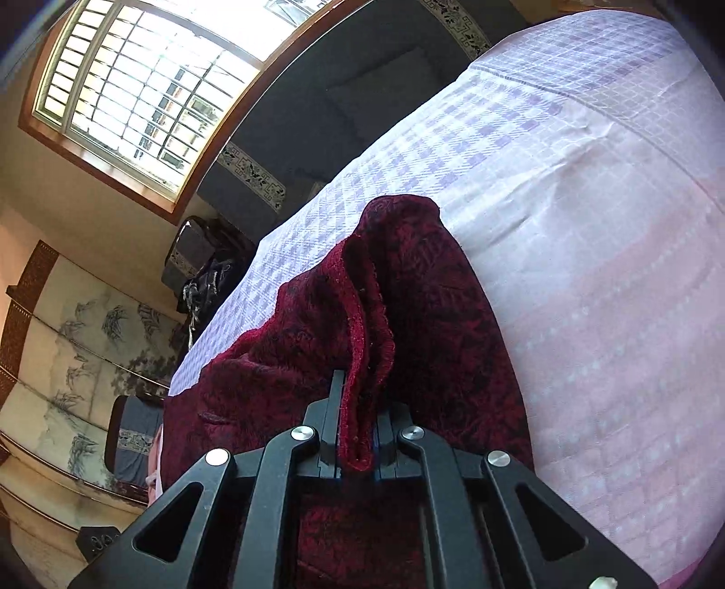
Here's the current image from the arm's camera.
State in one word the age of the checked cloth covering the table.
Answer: Unknown
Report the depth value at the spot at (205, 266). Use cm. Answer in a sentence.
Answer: The distance from the camera to the spot at (205, 266) is 107.0 centimetres.
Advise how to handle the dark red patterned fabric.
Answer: Grip gently, avoid snagging it.
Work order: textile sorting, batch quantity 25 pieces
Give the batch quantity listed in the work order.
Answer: 25 pieces
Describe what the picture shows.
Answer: A black two-fingered gripper pinches a dark red patterned cloth on a surface covered with a pale checked cloth, with a barred window and dark seating in the background.
